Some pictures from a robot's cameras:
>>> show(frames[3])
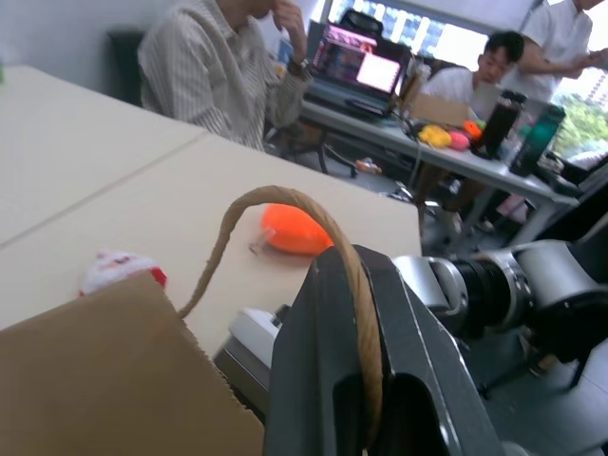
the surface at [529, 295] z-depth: 28.6 centimeters.
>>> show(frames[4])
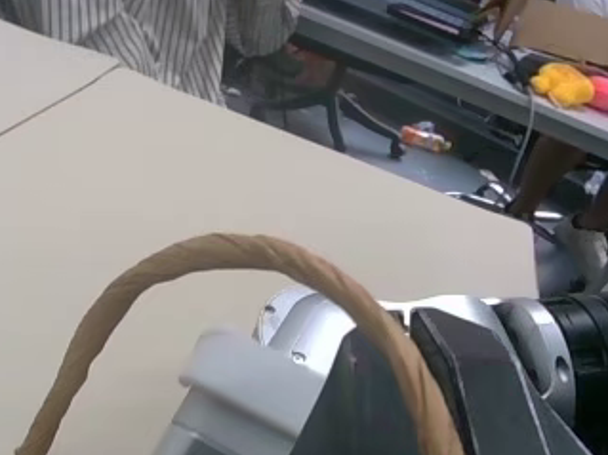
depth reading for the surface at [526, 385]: 7.1 centimeters.
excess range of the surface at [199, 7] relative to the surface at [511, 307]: 87.5 centimeters.
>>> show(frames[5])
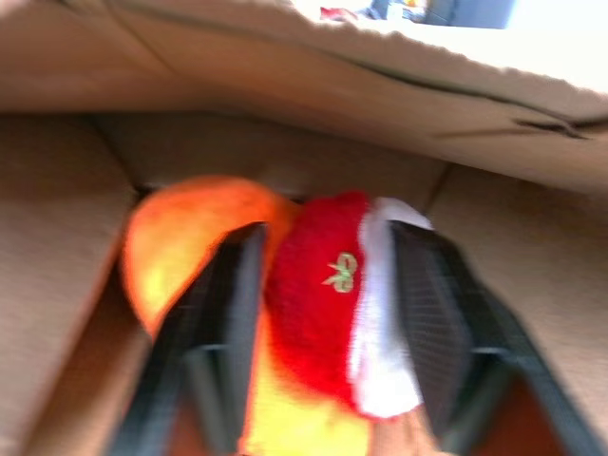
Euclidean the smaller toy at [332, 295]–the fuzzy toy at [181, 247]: 4.5 centimeters.
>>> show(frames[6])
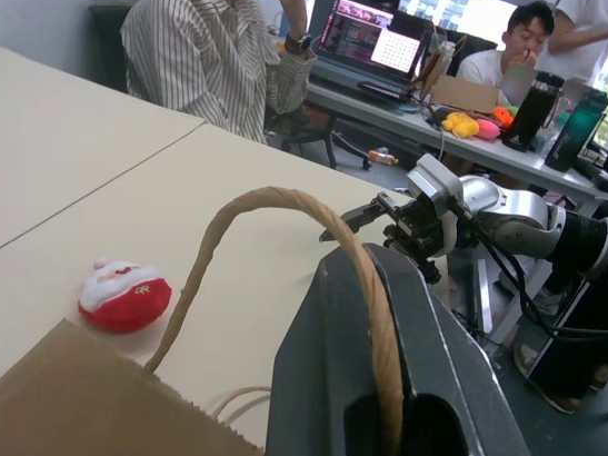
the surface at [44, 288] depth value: 34.5 centimeters.
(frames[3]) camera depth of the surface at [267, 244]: 44.7 centimeters.
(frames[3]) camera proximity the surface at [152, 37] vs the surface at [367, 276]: The surface at [367, 276].
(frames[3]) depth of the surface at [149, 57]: 100.3 centimeters.
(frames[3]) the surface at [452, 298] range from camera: 27.8 centimeters.
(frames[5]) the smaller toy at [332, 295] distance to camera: 9.5 centimeters.
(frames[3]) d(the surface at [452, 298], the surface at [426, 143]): 104.5 centimeters.
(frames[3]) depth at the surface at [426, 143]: 122.0 centimeters.
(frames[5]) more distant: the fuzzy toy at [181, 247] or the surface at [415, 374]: The fuzzy toy at [181, 247].
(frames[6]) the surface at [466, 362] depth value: 6.2 centimeters.
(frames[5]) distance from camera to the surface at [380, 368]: 9.2 centimeters.
